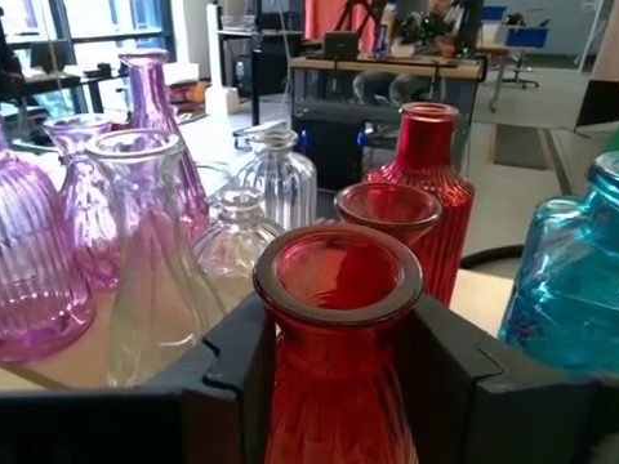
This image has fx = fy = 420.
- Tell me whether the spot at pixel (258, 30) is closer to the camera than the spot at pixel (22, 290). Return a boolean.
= false
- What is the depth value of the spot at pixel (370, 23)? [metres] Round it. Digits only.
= 3.1
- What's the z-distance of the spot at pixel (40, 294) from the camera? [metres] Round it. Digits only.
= 0.2
